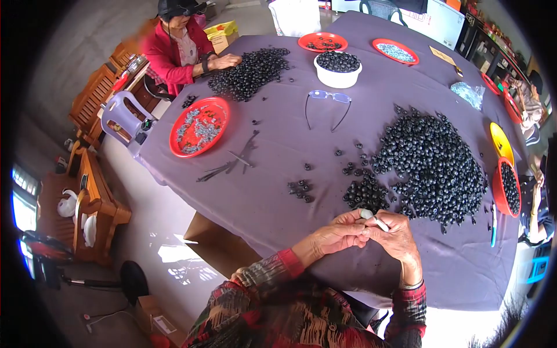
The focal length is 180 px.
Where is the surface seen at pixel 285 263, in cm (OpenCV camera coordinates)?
(-0.4, 18.1, 34.5)

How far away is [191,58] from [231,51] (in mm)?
235

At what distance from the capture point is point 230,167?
49.2 cm

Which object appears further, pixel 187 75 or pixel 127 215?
pixel 127 215

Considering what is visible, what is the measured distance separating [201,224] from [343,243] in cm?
60.6

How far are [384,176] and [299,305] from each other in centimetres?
37.1

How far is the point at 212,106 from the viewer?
606 millimetres

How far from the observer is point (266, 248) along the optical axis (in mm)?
408

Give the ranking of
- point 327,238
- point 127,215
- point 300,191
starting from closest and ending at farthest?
1. point 327,238
2. point 300,191
3. point 127,215

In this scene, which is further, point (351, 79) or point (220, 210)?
point (351, 79)

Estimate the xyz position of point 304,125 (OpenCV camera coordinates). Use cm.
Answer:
(4.9, -15.2, 50.7)

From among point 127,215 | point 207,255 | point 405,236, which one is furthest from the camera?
point 127,215

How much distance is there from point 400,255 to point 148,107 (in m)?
2.251

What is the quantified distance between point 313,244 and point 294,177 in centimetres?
17.6

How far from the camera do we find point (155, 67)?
1.797 ft

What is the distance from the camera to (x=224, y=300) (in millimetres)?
254

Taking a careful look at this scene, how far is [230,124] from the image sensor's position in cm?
55.0

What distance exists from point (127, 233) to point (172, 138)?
1251mm

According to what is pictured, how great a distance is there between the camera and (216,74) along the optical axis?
2.269 feet

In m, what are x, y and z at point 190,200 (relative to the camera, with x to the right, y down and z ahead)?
(-0.296, 0.069, 0.485)

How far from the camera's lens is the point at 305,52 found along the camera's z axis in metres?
0.658

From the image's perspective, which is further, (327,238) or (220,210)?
(220,210)

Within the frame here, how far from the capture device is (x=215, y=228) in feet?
2.509
